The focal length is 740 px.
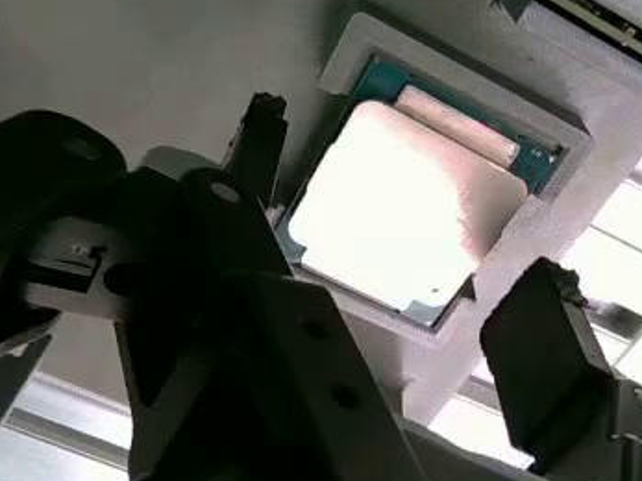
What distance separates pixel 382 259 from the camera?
169 mm

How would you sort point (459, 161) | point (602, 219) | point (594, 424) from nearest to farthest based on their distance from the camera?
point (594, 424) < point (459, 161) < point (602, 219)

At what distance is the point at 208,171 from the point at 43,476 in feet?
0.578

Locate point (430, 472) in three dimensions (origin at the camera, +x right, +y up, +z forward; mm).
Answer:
(12, -26, 80)

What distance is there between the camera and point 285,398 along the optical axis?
0.076 metres

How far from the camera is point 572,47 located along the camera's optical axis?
0.135 metres

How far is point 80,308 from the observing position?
100 mm

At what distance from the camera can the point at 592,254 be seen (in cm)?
19.0

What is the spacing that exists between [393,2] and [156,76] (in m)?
0.055

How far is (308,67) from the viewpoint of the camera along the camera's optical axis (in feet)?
0.537

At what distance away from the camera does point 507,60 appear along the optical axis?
15.8cm

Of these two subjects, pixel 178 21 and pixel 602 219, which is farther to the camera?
pixel 602 219

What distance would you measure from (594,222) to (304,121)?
7.8 centimetres

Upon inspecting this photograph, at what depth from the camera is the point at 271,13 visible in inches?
6.24

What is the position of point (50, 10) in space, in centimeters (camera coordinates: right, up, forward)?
(-5.8, 5.0, 16.2)

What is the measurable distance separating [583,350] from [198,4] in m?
0.105

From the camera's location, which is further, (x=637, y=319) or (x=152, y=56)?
(x=637, y=319)

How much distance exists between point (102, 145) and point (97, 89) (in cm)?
7.0

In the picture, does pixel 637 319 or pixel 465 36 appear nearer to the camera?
pixel 465 36

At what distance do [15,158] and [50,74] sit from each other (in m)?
0.081

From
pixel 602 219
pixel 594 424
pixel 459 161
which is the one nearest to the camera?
pixel 594 424

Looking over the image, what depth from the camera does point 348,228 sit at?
16.6cm

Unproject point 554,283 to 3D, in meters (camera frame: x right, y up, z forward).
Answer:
(0.044, -0.008, 0.137)
